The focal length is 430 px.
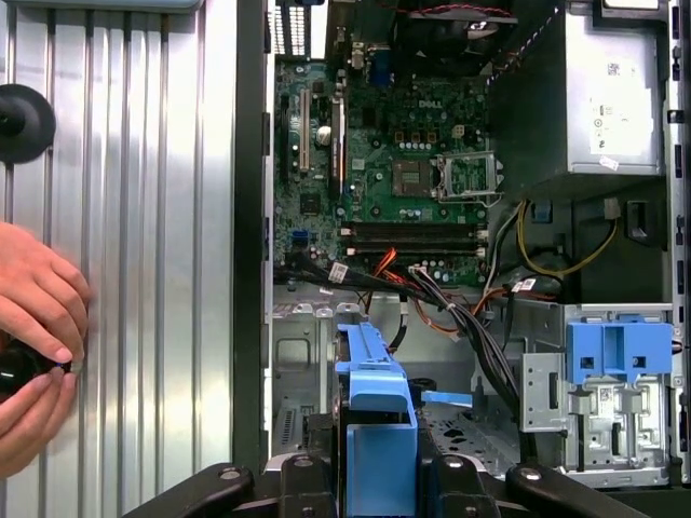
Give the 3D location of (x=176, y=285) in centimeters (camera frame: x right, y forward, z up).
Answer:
(-18.0, 46.2, -2.4)

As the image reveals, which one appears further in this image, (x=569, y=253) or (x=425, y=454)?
(x=569, y=253)

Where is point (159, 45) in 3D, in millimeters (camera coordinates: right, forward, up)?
(-204, 469, 241)

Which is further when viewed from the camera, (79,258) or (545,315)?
(79,258)

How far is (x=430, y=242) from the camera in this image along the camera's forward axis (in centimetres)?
46.3

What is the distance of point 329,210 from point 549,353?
253 millimetres

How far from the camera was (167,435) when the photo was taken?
1.503 feet

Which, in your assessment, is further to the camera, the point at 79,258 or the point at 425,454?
the point at 79,258

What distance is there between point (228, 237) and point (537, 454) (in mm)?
359

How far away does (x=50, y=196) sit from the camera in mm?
455

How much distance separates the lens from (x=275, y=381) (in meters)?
0.465

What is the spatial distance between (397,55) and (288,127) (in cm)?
13.2

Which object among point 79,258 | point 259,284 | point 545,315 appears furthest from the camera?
point 79,258

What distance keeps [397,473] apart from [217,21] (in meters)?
0.511

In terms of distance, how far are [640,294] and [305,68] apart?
400 mm

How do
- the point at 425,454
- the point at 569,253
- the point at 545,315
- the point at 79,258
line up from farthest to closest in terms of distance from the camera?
the point at 569,253 > the point at 79,258 > the point at 545,315 > the point at 425,454

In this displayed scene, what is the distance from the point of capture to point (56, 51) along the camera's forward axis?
46.1cm

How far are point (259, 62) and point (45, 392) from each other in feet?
1.182

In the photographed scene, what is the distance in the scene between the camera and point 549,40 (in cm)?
36.6

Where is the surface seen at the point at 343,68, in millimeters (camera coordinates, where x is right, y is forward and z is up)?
(1, 460, 210)

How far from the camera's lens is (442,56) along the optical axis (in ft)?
1.307

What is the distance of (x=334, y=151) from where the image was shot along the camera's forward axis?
0.396 meters

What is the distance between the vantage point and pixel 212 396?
46.1cm
